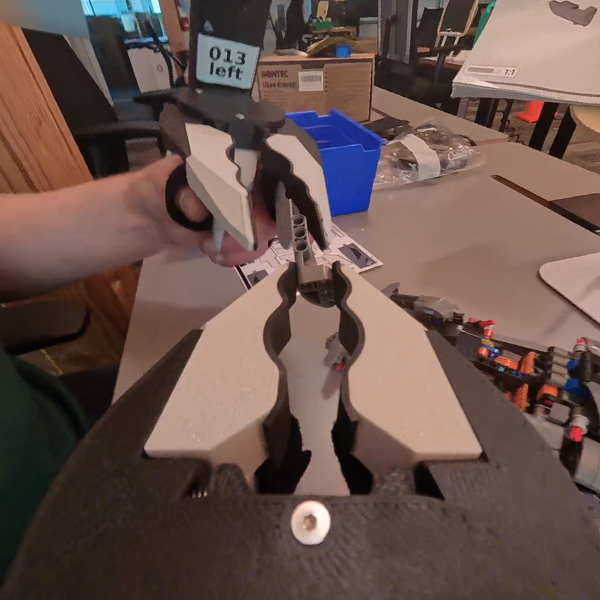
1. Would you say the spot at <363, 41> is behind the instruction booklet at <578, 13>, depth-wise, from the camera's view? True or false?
True
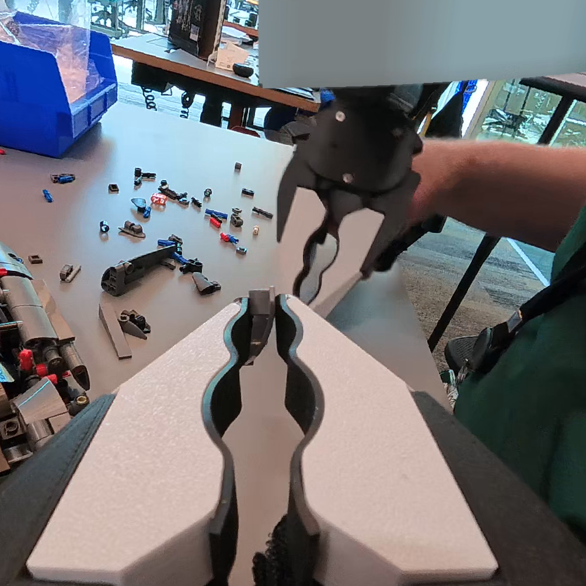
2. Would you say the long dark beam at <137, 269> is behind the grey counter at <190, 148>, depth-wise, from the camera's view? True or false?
False
